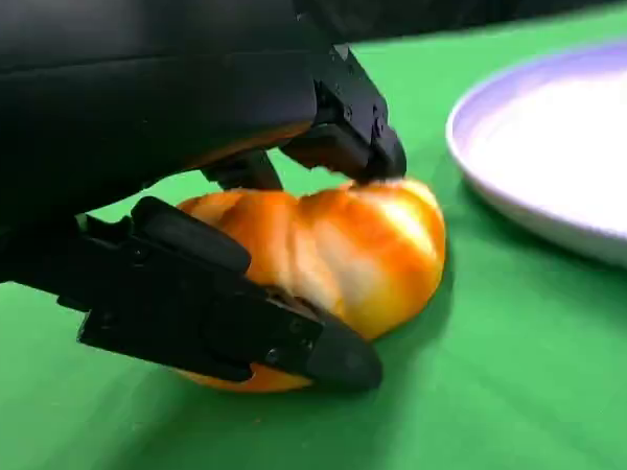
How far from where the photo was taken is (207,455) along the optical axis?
0.108m

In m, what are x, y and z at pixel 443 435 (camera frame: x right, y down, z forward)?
(0.031, 0.047, 0.095)

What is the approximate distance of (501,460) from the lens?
8.7 cm

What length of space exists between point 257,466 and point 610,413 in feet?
0.274

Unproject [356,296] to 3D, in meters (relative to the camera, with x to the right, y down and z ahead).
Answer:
(0.012, 0.017, 0.112)

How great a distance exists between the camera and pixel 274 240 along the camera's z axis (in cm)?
11.0

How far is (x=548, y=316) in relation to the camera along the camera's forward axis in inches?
4.52

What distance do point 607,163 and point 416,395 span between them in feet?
0.438

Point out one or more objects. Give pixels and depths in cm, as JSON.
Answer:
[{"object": "bread", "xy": [349, 249], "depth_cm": 11.4}]

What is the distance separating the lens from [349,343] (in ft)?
0.316

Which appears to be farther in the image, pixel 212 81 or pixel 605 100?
pixel 605 100

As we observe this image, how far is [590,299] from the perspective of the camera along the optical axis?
11.6cm

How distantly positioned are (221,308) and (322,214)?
0.047 m

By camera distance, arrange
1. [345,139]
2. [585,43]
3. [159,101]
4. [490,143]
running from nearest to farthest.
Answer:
[159,101], [345,139], [490,143], [585,43]

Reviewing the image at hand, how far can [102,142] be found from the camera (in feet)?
0.196

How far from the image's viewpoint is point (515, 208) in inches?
5.16

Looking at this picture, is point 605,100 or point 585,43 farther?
point 585,43

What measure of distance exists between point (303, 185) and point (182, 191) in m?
0.088
